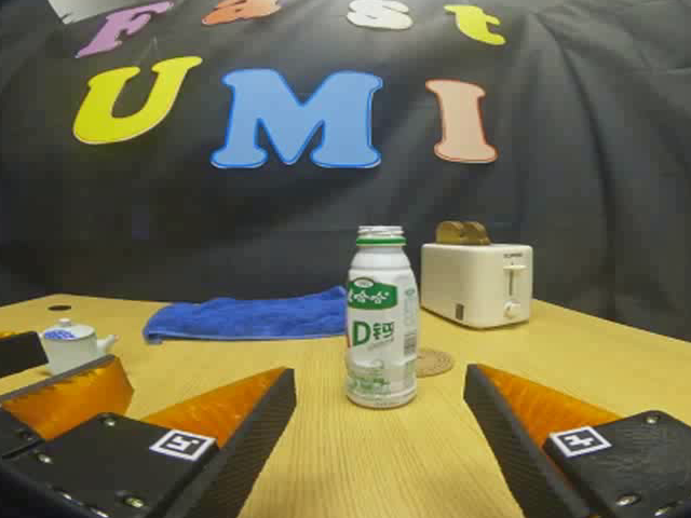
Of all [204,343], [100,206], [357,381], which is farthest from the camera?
[100,206]

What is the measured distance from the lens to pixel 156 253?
63.5cm

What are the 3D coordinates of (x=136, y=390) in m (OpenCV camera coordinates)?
(-0.226, 0.157, 0.263)

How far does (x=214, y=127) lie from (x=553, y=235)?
856 mm

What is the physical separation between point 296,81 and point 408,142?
0.980 feet

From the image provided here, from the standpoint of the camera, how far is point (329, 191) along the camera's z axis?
2.156 ft

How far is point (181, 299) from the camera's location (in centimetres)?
65.7

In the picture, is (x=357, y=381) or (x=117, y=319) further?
(x=117, y=319)

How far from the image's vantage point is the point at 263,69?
598 millimetres

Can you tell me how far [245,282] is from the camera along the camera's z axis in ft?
2.182

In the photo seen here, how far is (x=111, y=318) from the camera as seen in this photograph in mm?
496

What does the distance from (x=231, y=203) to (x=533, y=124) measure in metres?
0.781

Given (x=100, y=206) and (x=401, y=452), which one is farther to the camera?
(x=100, y=206)

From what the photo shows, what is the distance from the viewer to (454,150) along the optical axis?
2.214 ft

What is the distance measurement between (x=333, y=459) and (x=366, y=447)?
0.030 meters

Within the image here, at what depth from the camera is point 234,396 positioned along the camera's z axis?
11.4 centimetres

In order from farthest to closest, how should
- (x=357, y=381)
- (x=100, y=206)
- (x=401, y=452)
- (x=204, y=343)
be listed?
(x=100, y=206) → (x=204, y=343) → (x=357, y=381) → (x=401, y=452)

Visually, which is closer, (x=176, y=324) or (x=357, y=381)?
(x=357, y=381)

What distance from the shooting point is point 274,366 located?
1.198ft

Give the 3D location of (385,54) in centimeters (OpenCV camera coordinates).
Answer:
(9.1, -55.9, 62.4)

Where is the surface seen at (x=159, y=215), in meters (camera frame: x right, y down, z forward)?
(-0.410, -0.111, 0.624)

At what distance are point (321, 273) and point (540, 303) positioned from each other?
19.30 inches

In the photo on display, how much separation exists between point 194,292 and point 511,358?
0.621 m
